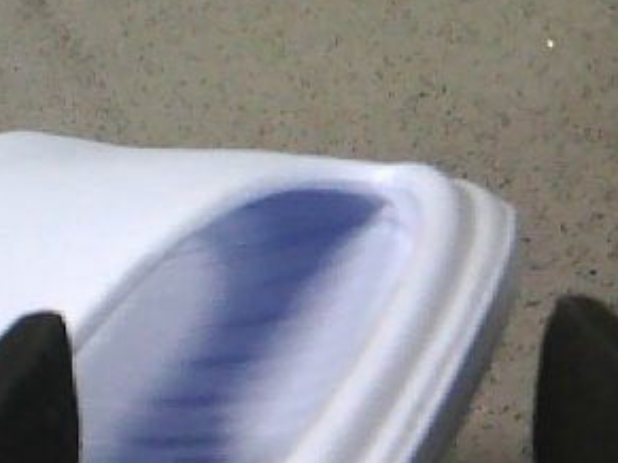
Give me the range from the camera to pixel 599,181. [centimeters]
approximately 41.6 cm
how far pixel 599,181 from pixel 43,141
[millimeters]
approximately 264 mm
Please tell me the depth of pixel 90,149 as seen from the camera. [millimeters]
approximately 206 mm
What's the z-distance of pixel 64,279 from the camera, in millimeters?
approximately 171 mm
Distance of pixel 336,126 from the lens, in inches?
approximately 19.6 in
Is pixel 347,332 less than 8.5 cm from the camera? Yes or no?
no
